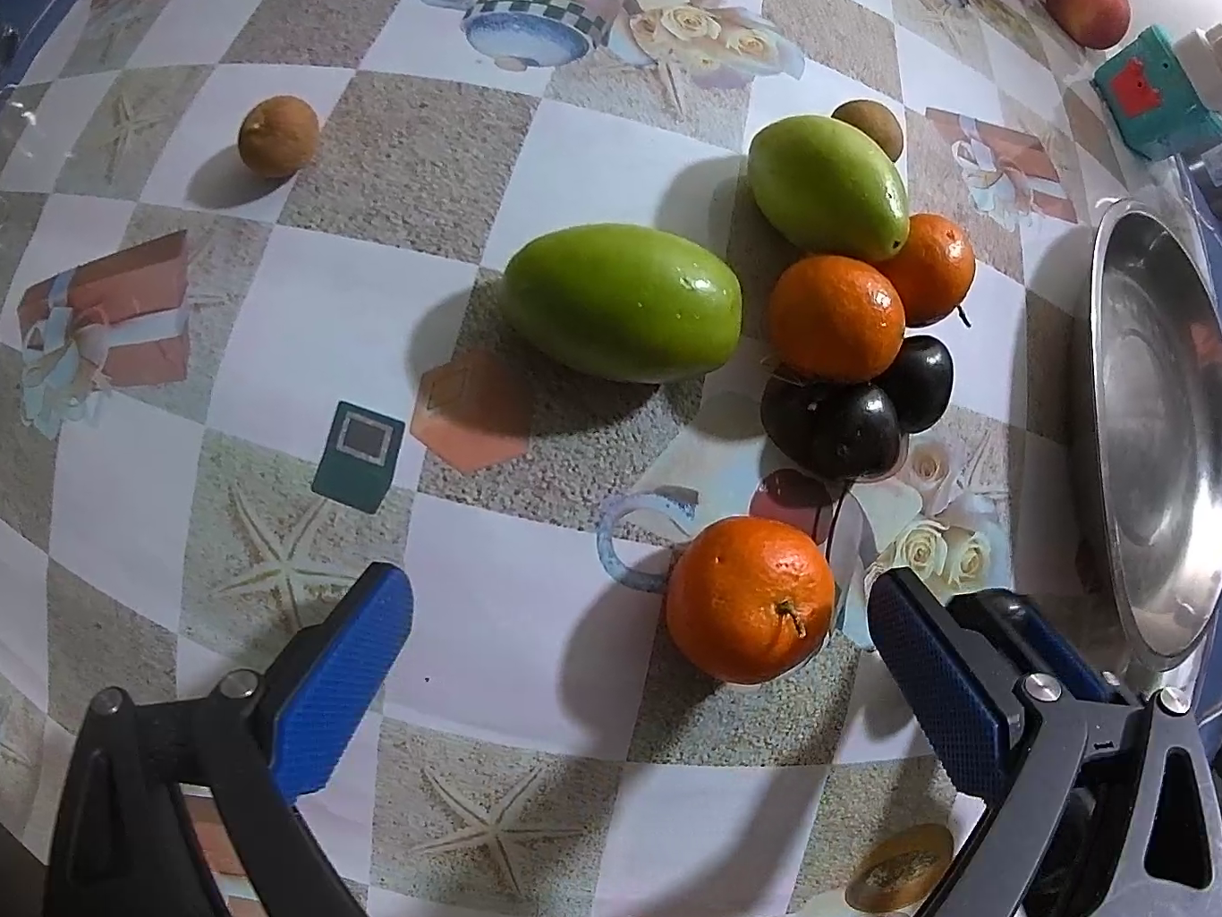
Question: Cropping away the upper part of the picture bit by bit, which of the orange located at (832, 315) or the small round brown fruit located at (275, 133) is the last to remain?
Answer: the orange

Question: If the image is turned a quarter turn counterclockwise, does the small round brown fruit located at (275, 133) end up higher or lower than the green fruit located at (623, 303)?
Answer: lower

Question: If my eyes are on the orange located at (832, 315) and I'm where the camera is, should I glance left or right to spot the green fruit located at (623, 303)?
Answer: left

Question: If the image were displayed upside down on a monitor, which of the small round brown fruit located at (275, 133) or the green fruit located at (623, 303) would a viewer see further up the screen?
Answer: the green fruit

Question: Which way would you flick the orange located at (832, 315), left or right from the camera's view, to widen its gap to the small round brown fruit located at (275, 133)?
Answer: right

